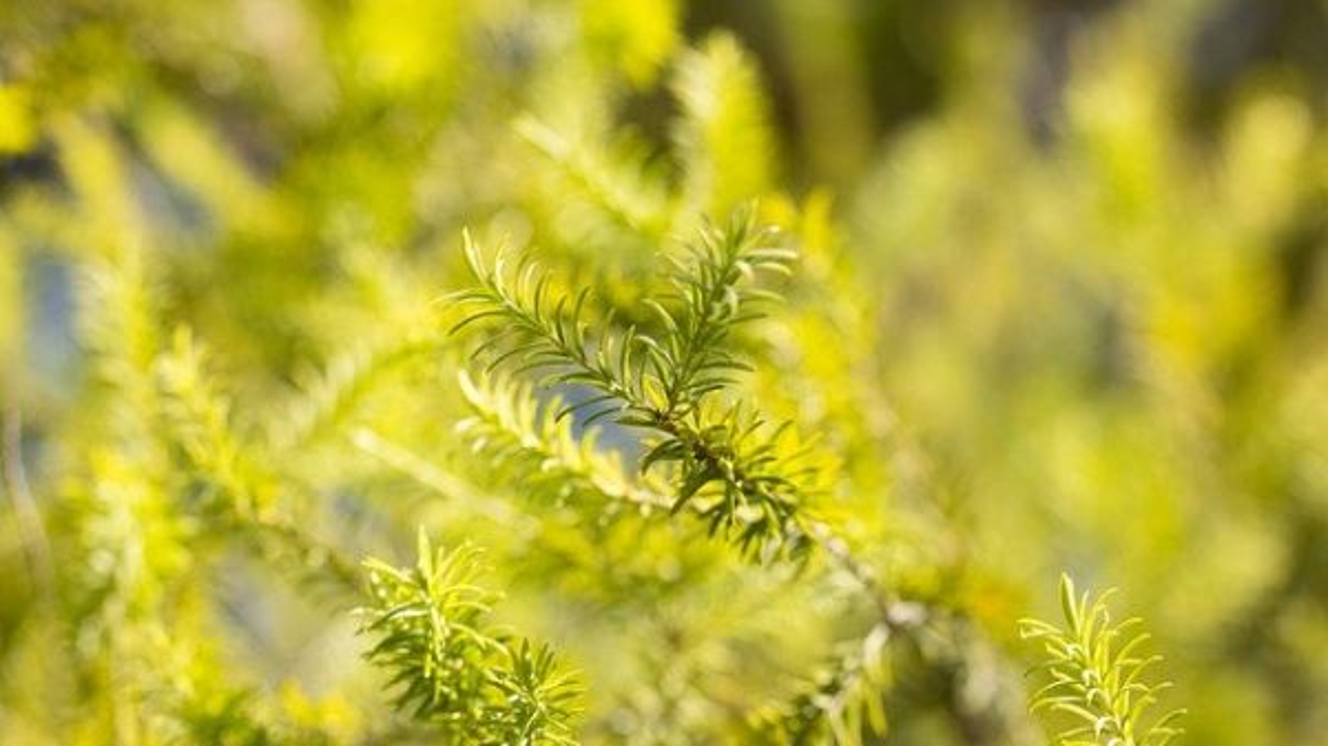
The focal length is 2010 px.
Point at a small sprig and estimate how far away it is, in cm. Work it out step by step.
Position in the image: (665, 379)
Endpoints: (470, 242), (806, 494)
Size in the image = √((806 − 470)² + (494 − 242)²) = 420 px
Actual size ≈ 7.5 cm
Distance from the camera = focal length × actual size / size in the image = 2010 × 7.5 / 420 = 35.9 cm
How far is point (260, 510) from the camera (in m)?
0.47
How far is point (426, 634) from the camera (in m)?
0.36
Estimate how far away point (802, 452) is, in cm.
38.1
